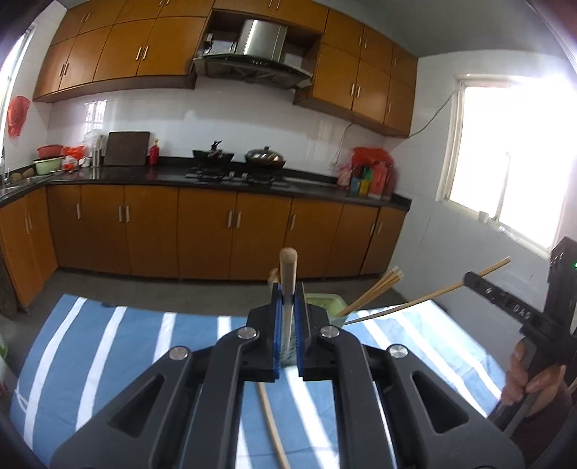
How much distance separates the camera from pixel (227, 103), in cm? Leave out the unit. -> 158.4
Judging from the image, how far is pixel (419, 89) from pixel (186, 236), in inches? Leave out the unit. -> 99.0
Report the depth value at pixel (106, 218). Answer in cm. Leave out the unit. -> 110.7
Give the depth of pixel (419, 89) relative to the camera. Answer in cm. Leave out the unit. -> 158.6
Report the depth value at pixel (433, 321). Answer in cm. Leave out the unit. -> 59.6
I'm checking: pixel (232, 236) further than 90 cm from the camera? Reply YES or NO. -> YES.
